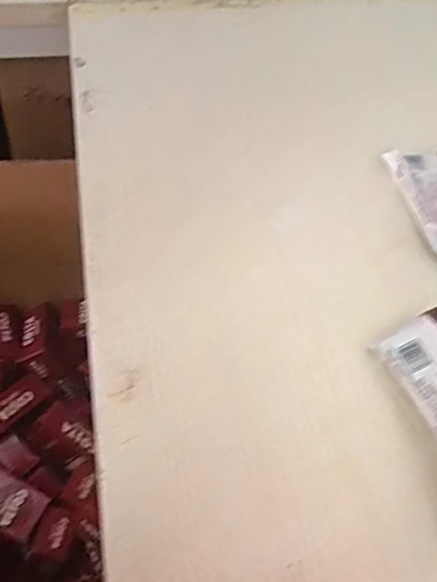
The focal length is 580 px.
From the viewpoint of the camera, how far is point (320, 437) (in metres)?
0.34

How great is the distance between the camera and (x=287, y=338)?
1.221ft

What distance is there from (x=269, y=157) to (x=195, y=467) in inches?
9.64

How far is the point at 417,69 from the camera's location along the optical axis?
0.51 m

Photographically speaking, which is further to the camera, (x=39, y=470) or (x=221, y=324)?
(x=39, y=470)

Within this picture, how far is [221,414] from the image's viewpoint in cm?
34.5

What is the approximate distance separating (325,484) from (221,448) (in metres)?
0.06

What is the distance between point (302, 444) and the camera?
33.5 centimetres

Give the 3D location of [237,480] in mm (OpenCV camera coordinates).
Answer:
(10, 103, 325)

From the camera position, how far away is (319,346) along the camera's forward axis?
371 millimetres

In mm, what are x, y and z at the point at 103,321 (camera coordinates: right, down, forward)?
(-72, 19, 365)

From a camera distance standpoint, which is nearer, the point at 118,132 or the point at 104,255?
the point at 104,255

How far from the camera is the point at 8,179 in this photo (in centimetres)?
67.3

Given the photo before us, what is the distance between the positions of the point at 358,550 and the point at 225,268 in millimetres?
185

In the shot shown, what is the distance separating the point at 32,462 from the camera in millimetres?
767

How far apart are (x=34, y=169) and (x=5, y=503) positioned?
39.4 cm

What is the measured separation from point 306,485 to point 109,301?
161mm

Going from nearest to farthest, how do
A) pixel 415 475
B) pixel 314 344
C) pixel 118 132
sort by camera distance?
pixel 415 475 < pixel 314 344 < pixel 118 132

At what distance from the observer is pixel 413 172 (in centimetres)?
42.8

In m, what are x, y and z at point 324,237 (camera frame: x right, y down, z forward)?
(0.077, -0.039, 0.419)

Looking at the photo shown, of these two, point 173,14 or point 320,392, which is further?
point 173,14

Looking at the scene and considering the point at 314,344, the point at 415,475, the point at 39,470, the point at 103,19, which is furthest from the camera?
the point at 39,470

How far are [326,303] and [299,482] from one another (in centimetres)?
11.8
